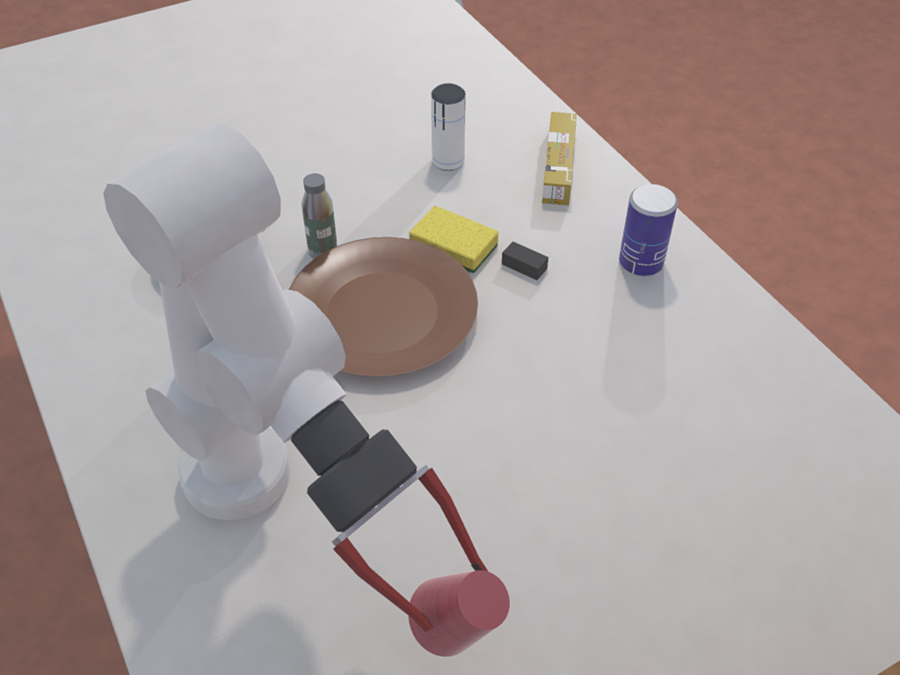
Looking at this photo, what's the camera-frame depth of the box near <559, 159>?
about 5.0 ft
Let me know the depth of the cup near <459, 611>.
about 2.9 ft
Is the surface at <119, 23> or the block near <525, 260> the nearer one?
the block near <525, 260>
